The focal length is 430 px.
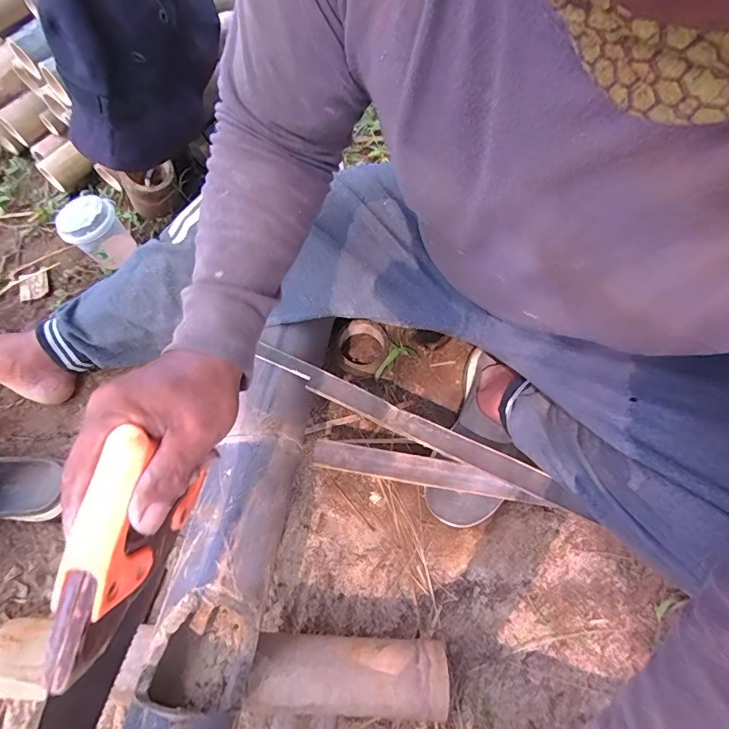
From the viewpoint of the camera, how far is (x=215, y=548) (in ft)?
1.379

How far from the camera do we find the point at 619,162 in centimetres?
17.7

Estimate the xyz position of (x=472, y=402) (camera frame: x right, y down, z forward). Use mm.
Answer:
(145, 51, 574)

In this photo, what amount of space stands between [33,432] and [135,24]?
0.578 meters

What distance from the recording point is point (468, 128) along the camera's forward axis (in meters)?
0.216

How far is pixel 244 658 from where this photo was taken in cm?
42.4

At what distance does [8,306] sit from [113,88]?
438 millimetres

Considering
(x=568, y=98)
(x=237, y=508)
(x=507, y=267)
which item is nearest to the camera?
(x=568, y=98)

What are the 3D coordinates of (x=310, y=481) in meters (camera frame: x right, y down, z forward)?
(-0.078, 0.168, 0.613)

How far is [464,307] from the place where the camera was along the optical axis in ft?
1.476

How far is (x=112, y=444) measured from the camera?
0.242 meters

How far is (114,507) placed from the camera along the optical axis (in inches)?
9.43

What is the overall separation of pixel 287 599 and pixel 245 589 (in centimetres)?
16.8

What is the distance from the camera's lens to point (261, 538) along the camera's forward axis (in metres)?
0.440

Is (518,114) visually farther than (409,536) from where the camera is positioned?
No

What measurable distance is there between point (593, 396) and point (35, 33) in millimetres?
925

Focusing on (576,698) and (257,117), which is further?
(576,698)

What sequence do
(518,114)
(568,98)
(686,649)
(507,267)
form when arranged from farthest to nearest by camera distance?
(507,267) → (686,649) → (518,114) → (568,98)

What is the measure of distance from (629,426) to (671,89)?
0.263 meters

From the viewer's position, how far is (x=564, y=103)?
0.568ft

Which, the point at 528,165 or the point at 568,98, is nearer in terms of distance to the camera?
the point at 568,98

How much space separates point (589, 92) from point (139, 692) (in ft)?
1.783

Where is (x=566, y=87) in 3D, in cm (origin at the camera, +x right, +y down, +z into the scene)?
(8.0, -10.9, 16.9)
